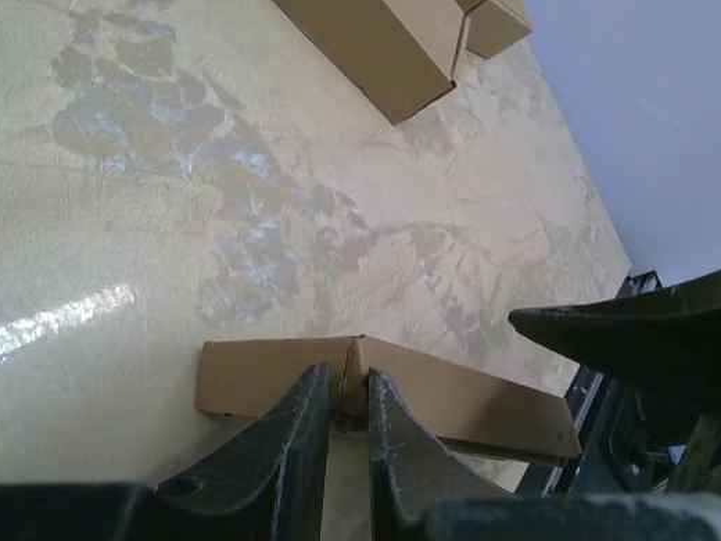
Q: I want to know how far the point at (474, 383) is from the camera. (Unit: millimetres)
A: 187mm
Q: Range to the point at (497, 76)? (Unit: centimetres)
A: 55.3cm
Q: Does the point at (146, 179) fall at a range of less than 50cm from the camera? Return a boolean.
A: True
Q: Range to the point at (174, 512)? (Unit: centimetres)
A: 4.0cm
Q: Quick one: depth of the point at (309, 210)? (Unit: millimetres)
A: 283mm
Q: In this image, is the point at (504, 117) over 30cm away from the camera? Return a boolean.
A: True
